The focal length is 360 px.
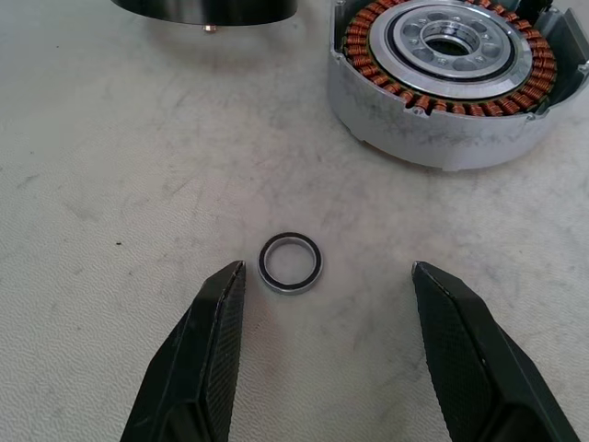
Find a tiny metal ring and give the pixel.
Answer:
(289, 261)

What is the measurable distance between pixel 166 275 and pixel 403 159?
8.7 centimetres

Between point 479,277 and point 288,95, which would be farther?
point 288,95

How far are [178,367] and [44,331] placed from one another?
0.201 feet

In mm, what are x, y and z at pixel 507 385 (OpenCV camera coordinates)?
(38, 29, 63)

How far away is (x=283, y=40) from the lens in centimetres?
17.2

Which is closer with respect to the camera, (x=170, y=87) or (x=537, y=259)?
(x=537, y=259)

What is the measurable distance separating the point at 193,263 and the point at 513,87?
0.120m

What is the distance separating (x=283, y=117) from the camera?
5.74 inches

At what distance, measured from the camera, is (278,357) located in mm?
99

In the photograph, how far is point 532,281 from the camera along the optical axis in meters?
0.110

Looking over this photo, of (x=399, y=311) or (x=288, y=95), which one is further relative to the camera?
(x=288, y=95)

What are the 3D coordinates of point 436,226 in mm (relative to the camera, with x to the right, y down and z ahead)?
(49, 2, 120)

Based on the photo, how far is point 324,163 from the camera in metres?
0.134

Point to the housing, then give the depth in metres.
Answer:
(452,74), 0.121 metres

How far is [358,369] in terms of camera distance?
9.7 cm

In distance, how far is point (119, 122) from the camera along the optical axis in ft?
0.481

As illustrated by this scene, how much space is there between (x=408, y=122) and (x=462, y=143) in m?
0.018

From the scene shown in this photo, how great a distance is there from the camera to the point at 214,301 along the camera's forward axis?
3.15 inches
